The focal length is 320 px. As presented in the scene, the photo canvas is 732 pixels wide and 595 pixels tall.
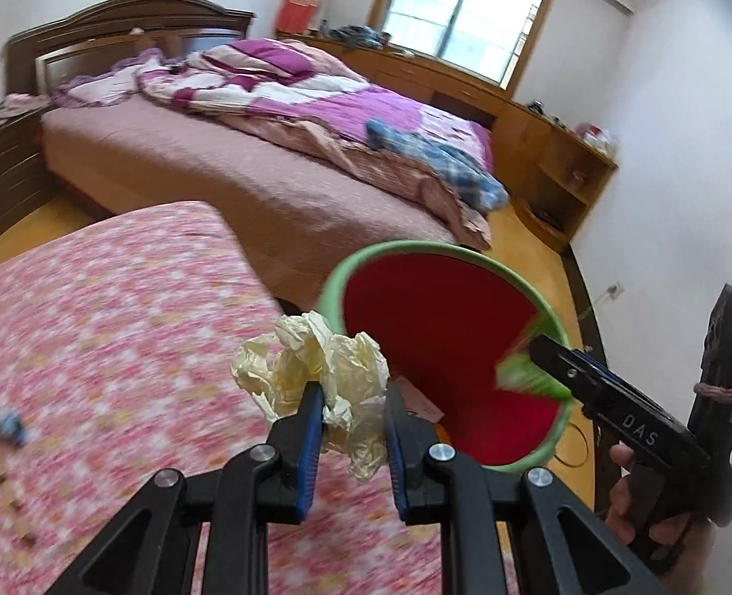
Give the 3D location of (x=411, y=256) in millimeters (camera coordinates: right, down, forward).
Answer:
(47, -42, 332)

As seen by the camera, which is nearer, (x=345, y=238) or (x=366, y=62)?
(x=345, y=238)

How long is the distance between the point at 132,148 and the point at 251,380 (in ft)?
3.108

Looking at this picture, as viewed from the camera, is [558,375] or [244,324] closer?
[558,375]

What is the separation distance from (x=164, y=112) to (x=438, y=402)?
49.42 inches

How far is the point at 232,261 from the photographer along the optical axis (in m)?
0.274

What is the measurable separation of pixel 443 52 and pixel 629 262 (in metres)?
2.704

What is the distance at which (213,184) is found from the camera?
0.645 metres

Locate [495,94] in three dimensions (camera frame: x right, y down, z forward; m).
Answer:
(1.113, -1.741, 2.217)

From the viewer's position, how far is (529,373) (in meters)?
0.203

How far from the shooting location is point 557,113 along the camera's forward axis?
2312 mm

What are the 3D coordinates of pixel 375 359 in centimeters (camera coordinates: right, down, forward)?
(0.4, 2.3, 11.8)

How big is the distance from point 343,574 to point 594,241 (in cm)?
213.7

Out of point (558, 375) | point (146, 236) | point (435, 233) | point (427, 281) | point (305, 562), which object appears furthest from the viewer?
point (435, 233)

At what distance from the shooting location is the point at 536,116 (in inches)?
81.49

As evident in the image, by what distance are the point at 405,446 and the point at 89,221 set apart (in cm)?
152.0

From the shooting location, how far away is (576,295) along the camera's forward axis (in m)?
1.632

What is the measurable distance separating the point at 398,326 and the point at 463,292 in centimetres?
8.9

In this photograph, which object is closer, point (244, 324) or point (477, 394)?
point (244, 324)

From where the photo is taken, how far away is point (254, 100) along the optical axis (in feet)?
2.593

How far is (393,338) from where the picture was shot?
0.408 meters

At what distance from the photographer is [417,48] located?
258.9cm

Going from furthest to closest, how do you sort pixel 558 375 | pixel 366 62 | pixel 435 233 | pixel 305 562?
pixel 366 62, pixel 435 233, pixel 558 375, pixel 305 562
